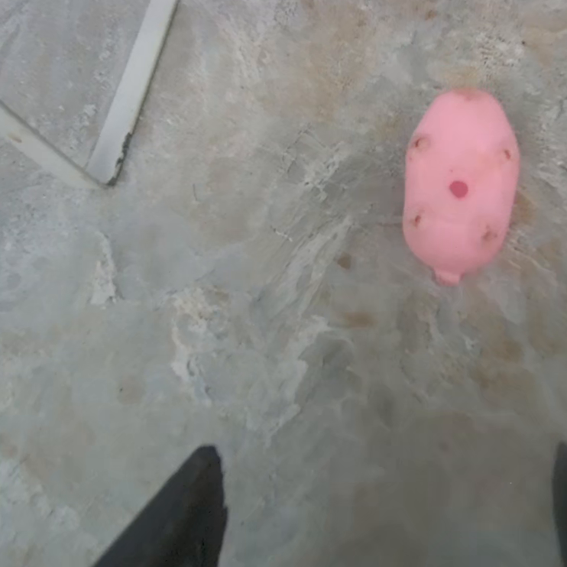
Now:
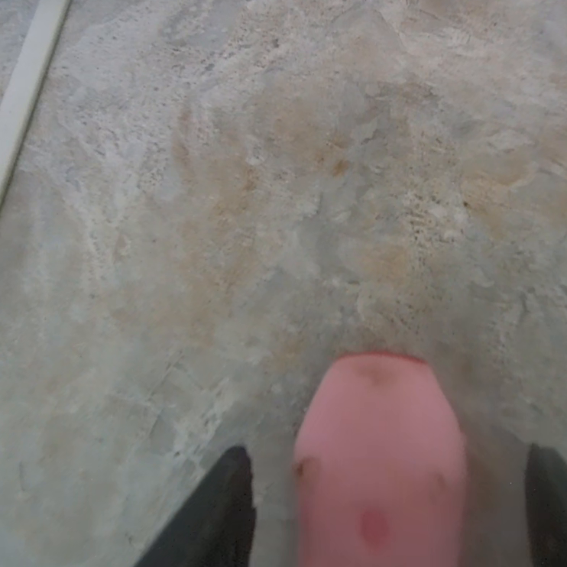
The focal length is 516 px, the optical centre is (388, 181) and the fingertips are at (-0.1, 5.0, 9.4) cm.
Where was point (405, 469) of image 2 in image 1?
[484, 148]
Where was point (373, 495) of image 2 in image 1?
[461, 165]
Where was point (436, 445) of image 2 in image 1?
[505, 138]
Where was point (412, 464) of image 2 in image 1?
[488, 146]
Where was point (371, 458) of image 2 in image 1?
[462, 141]
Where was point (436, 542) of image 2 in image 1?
[499, 197]
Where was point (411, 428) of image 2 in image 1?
[489, 127]
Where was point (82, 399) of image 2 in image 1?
[237, 149]
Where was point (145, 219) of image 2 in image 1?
[280, 41]
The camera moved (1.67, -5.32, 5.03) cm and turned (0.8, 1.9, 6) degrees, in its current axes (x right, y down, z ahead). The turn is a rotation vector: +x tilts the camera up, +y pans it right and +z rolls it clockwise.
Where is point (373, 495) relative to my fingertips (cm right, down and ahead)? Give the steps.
Match in image 1: (461, 165)
Lens distortion: small
Corrected for the turn = (461, 165) rotated by (-0.8, -1.9, -6) degrees = (442, 166)
Shift in y = 166 − 495 = -329 px
Pixels from centre = 166 − 181 = -15 px
Depth = (focal length × move down − pixels from centre × move ahead) / shift = (516 × (-5.32) − (-15) × 5.03) / (-329) = (-2745.12 − (-75.45)) / (-329) = -2669.67 / (-329) = 8.1 cm
Right of the camera ≈ -0.2 cm
Down from the camera ≈ 4.6 cm
From the fingertips = (right, down, depth) − fingertips = (-0.2, 4.6, 8.1) − (-0.1, 5.0, 9.4) = (-0.1, -0.4, -1.3) cm
If I closed now, would that point be between the fingertips? yes
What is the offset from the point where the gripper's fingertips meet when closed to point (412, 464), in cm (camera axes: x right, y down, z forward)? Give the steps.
Match in image 1: (488, 146)
Lens distortion: small
Corrected for the turn = (488, 146) rotated by (-0.8, -1.9, -6) degrees = (467, 144)
Shift in y = 144 − 464 = -320 px
Pixels from centre = 144 − 181 = -37 px
Depth = (focal length × move down − pixels from centre × move ahead) / shift = (516 × (-5.32) − (-37) × 5.03) / (-320) = (-2745.12 − (-186.11)) / (-320) = -2559.01 / (-320) = 8.0 cm
Right of the camera ≈ 0.4 cm
Down from the camera ≈ 4.1 cm
From the fingertips = (right, down, depth) − fingertips = (0.4, 4.1, 8.0) − (-0.1, 5.0, 9.4) = (0.5, -0.9, -1.4) cm
If I closed now, would that point be between the fingertips? maybe
